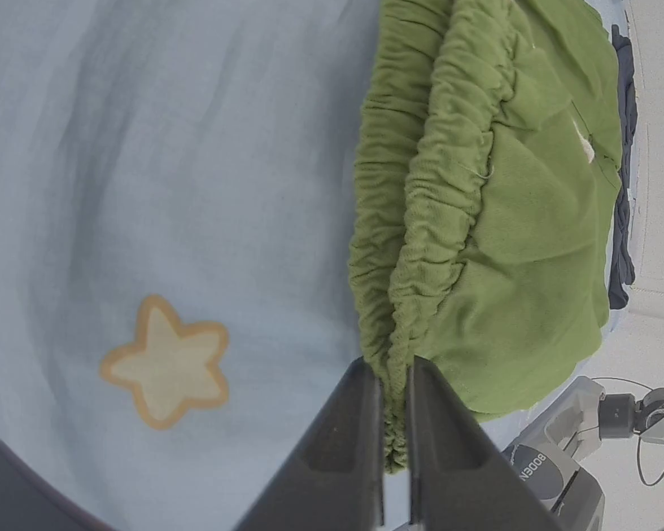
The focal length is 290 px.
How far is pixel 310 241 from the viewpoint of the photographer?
0.092 metres

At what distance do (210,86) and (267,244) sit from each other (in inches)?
1.81

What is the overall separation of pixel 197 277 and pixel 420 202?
0.064 m

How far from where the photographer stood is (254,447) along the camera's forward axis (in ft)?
0.315

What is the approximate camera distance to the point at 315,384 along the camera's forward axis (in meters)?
0.104

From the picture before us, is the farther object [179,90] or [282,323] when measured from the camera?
[282,323]

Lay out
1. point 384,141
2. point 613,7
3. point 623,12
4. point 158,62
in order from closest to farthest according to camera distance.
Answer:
1. point 158,62
2. point 384,141
3. point 613,7
4. point 623,12

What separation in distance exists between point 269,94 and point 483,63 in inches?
2.59

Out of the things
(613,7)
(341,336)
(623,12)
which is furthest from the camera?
(623,12)

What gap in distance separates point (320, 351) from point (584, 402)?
0.549m

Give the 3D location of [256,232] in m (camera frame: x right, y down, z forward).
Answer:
(-0.021, -0.009, 0.083)

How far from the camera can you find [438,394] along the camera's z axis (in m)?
0.074

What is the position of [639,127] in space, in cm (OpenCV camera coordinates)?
(96.0, -39.8, 53.3)

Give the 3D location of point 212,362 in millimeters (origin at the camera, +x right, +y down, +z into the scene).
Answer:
(-35, 28, 84)

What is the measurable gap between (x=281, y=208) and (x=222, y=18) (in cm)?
5.7

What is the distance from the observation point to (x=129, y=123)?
60mm

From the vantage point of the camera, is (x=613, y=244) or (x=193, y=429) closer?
(x=193, y=429)

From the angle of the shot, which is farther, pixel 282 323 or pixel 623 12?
pixel 623 12

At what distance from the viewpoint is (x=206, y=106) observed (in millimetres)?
68

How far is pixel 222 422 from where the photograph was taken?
0.089 meters

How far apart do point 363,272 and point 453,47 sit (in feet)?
0.250

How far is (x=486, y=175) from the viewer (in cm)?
8.1

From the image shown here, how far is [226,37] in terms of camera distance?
64 millimetres
